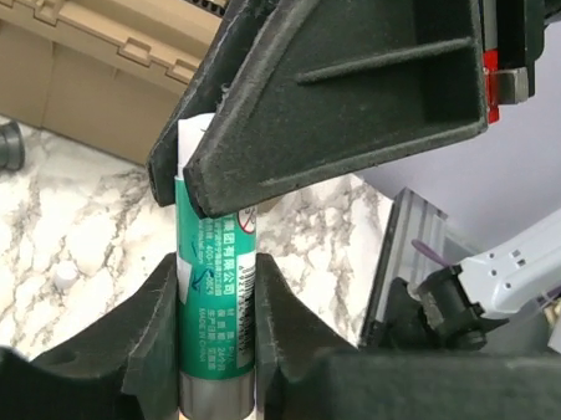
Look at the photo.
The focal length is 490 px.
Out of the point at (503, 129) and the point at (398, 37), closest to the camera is the point at (398, 37).
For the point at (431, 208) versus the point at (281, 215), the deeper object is the point at (431, 208).
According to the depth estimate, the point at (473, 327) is 53 cm from the camera.
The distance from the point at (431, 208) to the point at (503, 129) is 18 cm.
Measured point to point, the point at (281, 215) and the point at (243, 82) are 56 cm apart.
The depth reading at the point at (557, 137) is 73 cm.
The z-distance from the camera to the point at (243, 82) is 11 cm.
